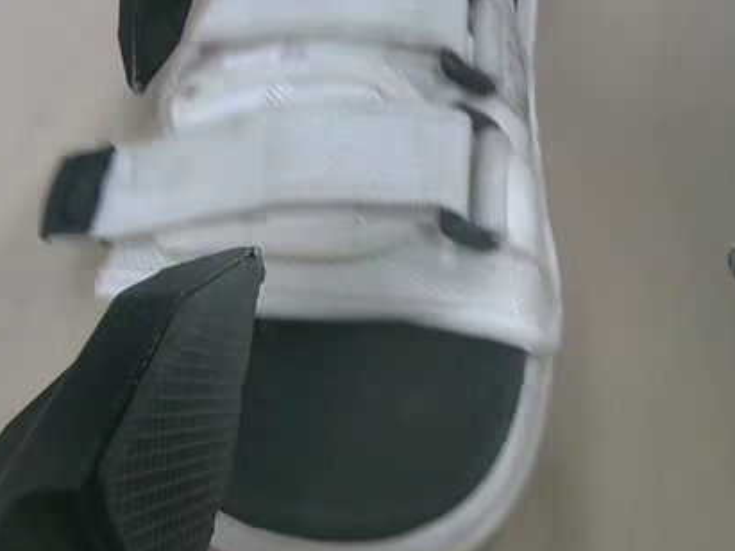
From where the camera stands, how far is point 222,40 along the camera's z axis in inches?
7.38

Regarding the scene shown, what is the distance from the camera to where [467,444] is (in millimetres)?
152

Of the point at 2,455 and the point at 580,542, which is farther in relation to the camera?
the point at 580,542

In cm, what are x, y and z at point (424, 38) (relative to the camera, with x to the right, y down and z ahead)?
(1.4, -5.9, 17.2)

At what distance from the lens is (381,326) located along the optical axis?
0.158m

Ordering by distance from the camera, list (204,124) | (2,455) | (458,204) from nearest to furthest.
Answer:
(2,455)
(458,204)
(204,124)

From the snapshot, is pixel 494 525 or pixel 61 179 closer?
pixel 494 525

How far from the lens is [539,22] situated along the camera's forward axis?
0.274 m

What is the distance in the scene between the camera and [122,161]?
0.624 feet

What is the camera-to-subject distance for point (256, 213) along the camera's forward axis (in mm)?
156

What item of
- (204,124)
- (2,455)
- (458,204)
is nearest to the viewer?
(2,455)

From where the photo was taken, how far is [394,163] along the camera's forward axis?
15.0 cm

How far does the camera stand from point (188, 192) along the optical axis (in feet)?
0.552

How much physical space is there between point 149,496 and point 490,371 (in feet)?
0.332

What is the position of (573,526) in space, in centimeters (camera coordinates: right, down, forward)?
(4.5, 5.5, 15.2)

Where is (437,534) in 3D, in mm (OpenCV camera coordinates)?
(15, 54, 149)

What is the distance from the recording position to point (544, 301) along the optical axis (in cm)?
16.0

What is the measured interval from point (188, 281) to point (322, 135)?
0.269ft

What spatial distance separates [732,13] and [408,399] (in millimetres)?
204

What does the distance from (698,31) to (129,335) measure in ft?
0.812

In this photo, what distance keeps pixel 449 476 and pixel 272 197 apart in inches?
2.76

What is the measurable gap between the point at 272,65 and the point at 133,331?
0.391 ft

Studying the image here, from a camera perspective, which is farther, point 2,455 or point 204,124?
point 204,124
